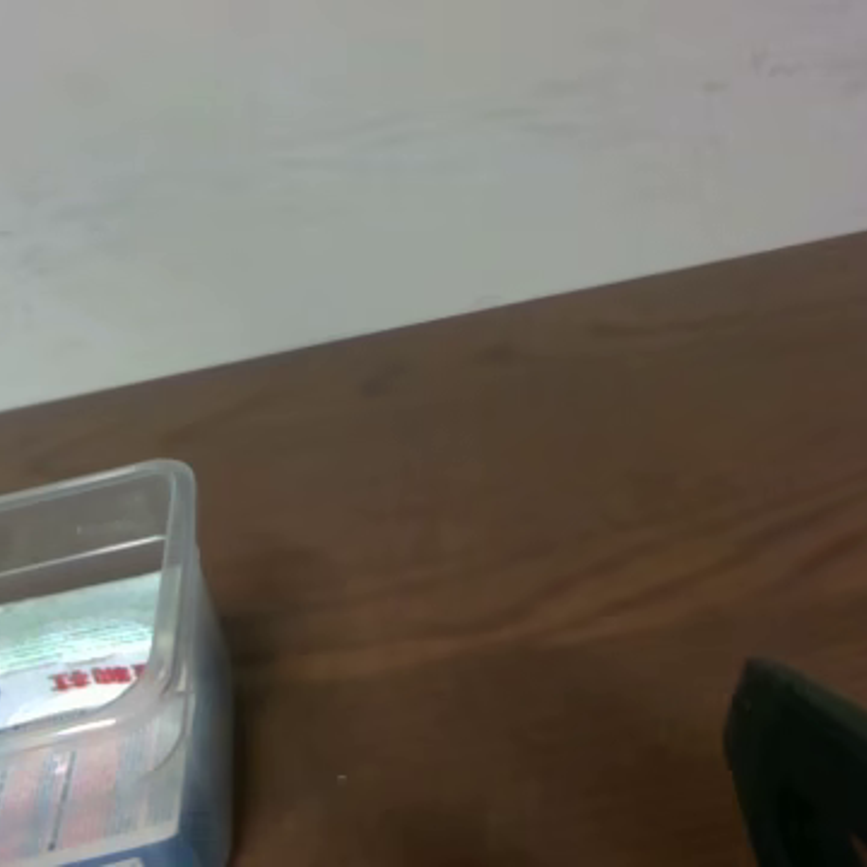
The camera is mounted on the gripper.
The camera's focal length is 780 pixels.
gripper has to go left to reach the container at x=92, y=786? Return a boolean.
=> True
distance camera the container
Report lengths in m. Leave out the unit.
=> 0.242
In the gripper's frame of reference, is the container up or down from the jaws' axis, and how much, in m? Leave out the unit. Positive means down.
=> 0.130
